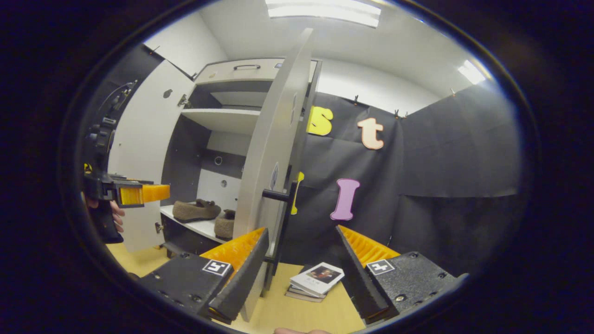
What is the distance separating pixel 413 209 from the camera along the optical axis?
67.1cm

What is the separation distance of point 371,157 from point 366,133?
0.592 ft

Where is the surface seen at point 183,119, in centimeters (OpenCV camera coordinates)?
(-47.6, -24.1, 43.6)

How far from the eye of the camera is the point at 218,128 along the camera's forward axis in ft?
1.966

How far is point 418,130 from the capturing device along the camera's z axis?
70.1 centimetres

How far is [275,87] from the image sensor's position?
0.467 ft

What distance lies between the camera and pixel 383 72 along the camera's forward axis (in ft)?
4.450

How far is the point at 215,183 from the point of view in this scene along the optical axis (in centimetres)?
65.2

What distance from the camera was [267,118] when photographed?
0.139 meters

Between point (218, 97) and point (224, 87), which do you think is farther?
point (218, 97)

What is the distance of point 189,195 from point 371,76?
2199 millimetres

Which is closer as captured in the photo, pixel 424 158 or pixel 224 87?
pixel 224 87

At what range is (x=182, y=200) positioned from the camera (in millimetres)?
537

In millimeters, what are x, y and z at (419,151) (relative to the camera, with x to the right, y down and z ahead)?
(759, -135, 696)

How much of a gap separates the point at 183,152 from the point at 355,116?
1025 mm

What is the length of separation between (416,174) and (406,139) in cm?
29.3

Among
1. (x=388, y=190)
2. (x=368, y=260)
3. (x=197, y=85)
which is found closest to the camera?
(x=368, y=260)
